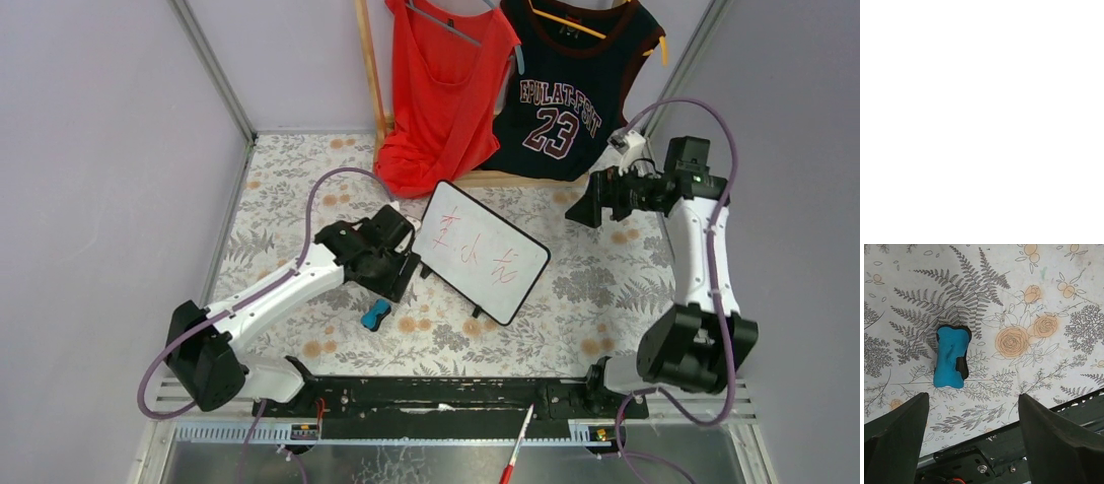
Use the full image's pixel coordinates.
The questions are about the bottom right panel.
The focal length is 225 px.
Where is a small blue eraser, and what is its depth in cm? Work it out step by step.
Position in the image: (951, 357)
Edges: (950, 386), (954, 327)
Span in the image = sqrt((954 - 950)^2 + (386 - 327)^2) = 59 px
Real span: about 6.8 cm
Distance = focal length * real span / span in the image = 225 * 6.8 / 59 = 25.9 cm
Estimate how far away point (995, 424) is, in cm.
31.7
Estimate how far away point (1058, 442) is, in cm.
7.6
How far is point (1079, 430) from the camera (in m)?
0.083
